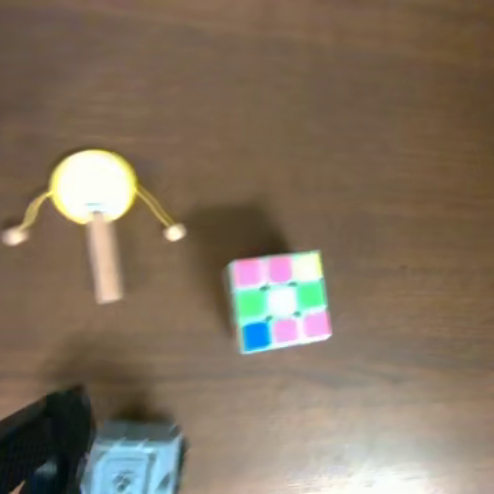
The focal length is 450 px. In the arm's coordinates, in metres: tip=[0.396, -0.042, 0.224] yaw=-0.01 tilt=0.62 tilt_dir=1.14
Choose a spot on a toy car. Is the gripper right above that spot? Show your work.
Toy car: at (132, 461)
Going straight down, the gripper lands at: (214, 335)
Error right in the picture ~ -0.046 m
Error up in the picture ~ -0.061 m
Picture right, in the arm's axes = (cos(yaw), sin(yaw)) = (cos(-0.01), sin(-0.01)) = (1.000, -0.010)
Picture up, in the arm's axes = (-sin(yaw), cos(yaw)) = (0.010, 1.000)
Move = error right * picture right + error up * picture up = -0.046 * (1.000, -0.010) + (-0.061) * (0.010, 1.000) = (-0.047, -0.061) m
New position = tip + move = (0.396, -0.042) + (-0.047, -0.061) = (0.349, -0.103) m
Distance to move = sqrt((-0.047)**2 + (-0.061)**2) = 0.077 m
Lined up (within 0.02 m)? 0.077 >= 0.02, so no
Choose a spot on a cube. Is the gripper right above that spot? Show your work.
Cube: at (279, 301)
Going straight down, the gripper lands at: (214, 335)
Error right in the picture ~ 0.035 m
Error up in the picture ~ 0.024 m
Picture right, in the arm's axes = (cos(yaw), sin(yaw)) = (cos(-0.01), sin(-0.01)) = (1.000, -0.010)
Picture up, in the arm's axes = (-sin(yaw), cos(yaw)) = (0.010, 1.000)
Move = error right * picture right + error up * picture up = 0.035 * (1.000, -0.010) + 0.024 * (0.010, 1.000) = (0.035, 0.024) m
New position = tip + move = (0.396, -0.042) + (0.035, 0.024) = (0.431, -0.018) m
Distance to move = sqrt(0.035**2 + 0.024**2) = 0.042 m
Lined up (within 0.02 m)? 0.042 >= 0.02, so no
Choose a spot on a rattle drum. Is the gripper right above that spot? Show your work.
Rattle drum: at (93, 207)
Going straight down, the gripper lands at: (214, 335)
Error right in the picture ~ -0.083 m
Error up in the picture ~ 0.086 m
Picture right, in the arm's axes = (cos(yaw), sin(yaw)) = (cos(-0.01), sin(-0.01)) = (1.000, -0.010)
Picture up, in the arm's axes = (-sin(yaw), cos(yaw)) = (0.010, 1.000)
Move = error right * picture right + error up * picture up = -0.083 * (1.000, -0.010) + 0.086 * (0.010, 1.000) = (-0.082, 0.087) m
New position = tip + move = (0.396, -0.042) + (-0.082, 0.087) = (0.314, 0.045) m
Distance to move = sqrt((-0.082)**2 + 0.087**2) = 0.120 m
Lined up (within 0.02 m)? 0.120 >= 0.02, so no
